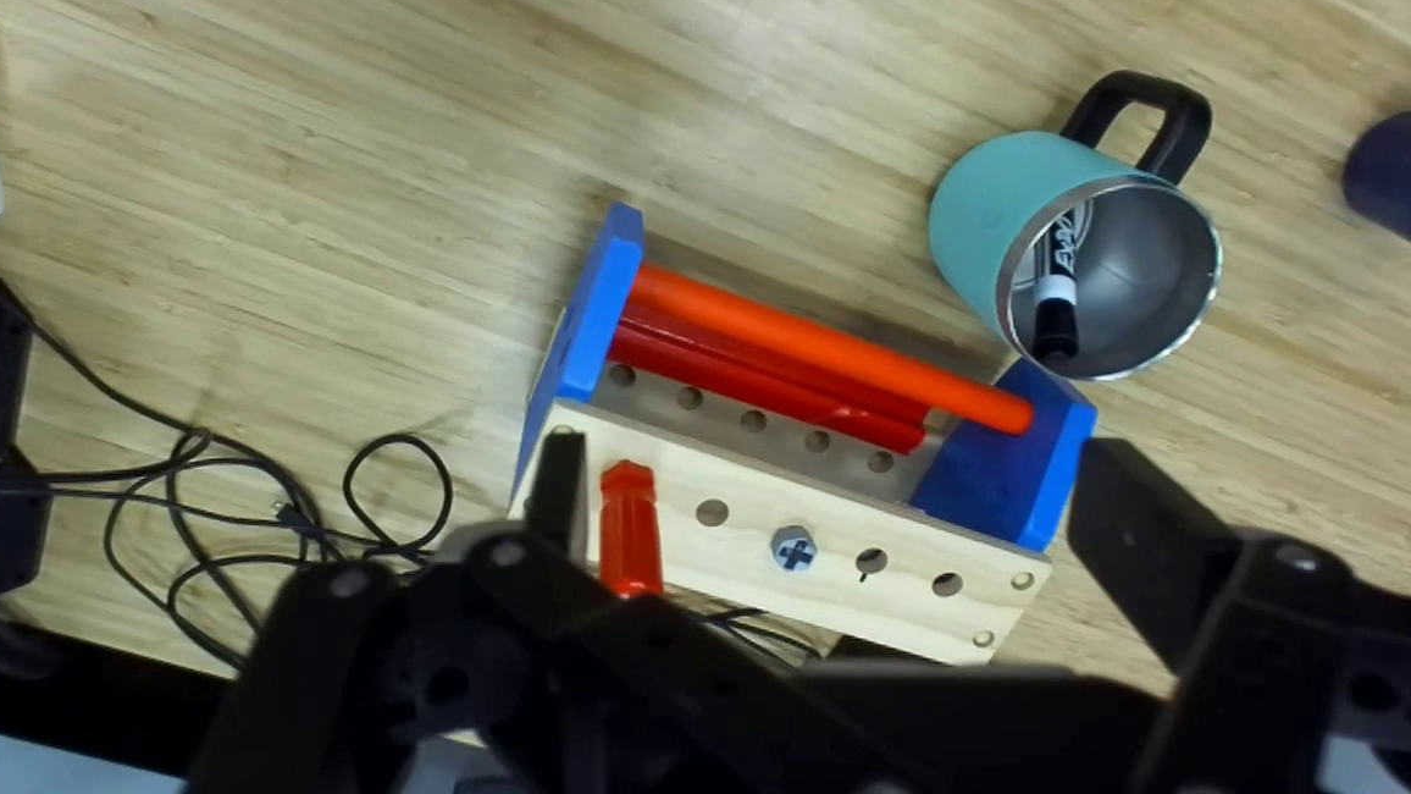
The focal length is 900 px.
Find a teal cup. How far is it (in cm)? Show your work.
Position in the image: (1035, 178)
Edges: (1044, 132), (1165, 355)
Size in the image = sqrt((1165 - 1044)^2 + (355 - 132)^2) = 254 px
True size ≈ 11.5 cm
Distance = focal length * true size / size in the image = 900 * 11.5 / 254 = 40.7 cm
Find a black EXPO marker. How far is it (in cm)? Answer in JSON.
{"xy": [1056, 346], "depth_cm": 38.0}
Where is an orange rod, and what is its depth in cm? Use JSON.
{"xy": [665, 291], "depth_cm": 41.0}
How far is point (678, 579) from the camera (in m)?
0.410
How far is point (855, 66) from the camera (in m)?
0.440
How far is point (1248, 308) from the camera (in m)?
0.503
